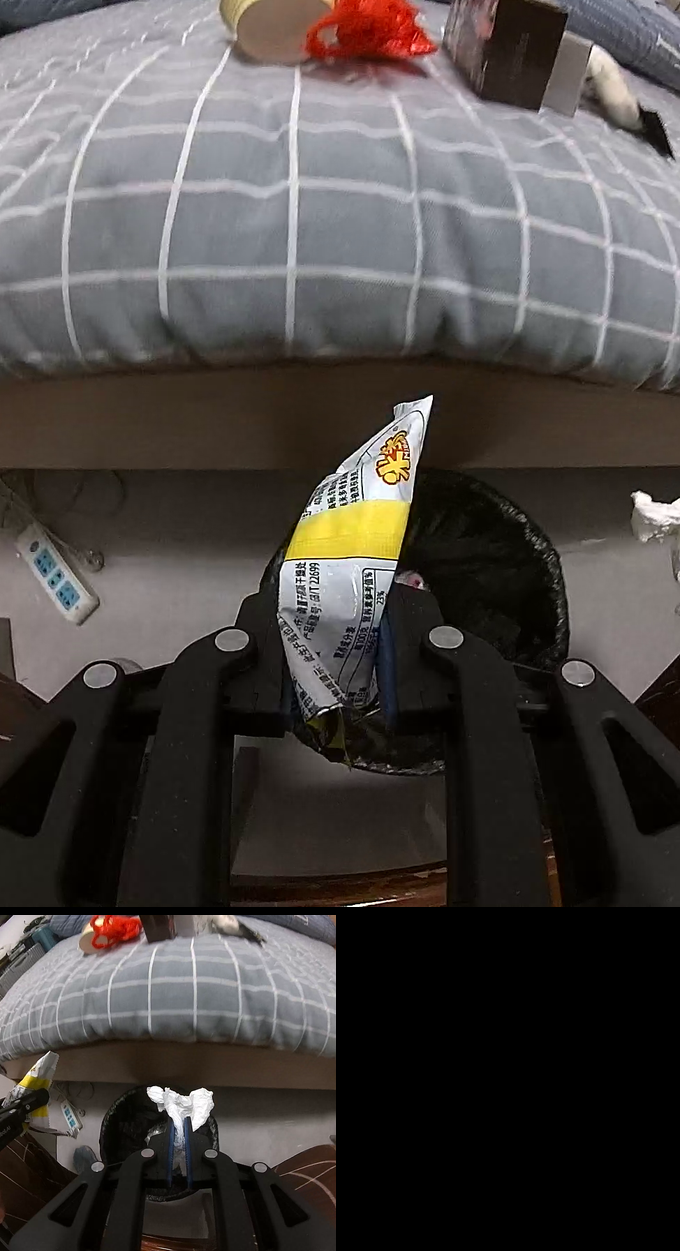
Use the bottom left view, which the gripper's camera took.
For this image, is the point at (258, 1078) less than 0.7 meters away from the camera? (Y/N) Y
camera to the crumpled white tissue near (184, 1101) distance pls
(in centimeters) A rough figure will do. About 13 centimeters.
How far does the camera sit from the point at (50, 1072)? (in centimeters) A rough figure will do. It's 15 centimeters away.
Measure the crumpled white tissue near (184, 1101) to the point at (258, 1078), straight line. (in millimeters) About 249 millimeters apart.
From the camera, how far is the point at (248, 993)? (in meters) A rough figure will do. 0.14 meters from the camera.
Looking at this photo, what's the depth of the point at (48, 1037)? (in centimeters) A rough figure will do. 19 centimeters, roughly.
